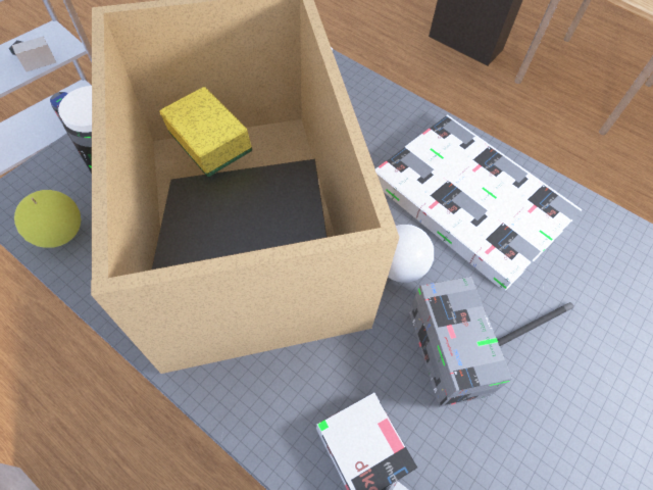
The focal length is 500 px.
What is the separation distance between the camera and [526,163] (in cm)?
77.2

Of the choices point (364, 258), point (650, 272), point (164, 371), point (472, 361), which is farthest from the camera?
point (650, 272)

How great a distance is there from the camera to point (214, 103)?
2.121 feet

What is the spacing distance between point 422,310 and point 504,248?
0.164 meters

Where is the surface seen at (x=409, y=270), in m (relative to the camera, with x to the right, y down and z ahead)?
(0.102, 0.031, 0.607)

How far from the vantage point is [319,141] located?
66.9 centimetres

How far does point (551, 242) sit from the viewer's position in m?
0.698

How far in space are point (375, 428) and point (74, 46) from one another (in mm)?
1634

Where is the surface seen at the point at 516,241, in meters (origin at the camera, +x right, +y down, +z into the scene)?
(0.255, -0.005, 0.665)

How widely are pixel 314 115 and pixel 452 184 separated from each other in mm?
219

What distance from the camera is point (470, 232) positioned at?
0.670 m

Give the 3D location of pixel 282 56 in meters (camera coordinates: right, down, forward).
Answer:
(-0.062, -0.261, 0.688)

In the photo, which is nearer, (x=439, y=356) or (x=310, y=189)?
(x=439, y=356)

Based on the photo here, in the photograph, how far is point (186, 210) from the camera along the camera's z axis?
0.587 meters

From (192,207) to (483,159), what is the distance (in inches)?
16.79

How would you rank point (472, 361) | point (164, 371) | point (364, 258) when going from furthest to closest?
point (164, 371) → point (472, 361) → point (364, 258)

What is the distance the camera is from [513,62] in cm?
205.5

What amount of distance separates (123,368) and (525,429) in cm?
111.9

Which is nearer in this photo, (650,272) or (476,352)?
(476,352)

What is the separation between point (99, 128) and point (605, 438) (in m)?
0.643

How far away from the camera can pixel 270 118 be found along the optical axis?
0.783 meters

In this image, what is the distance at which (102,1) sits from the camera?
2.169 m
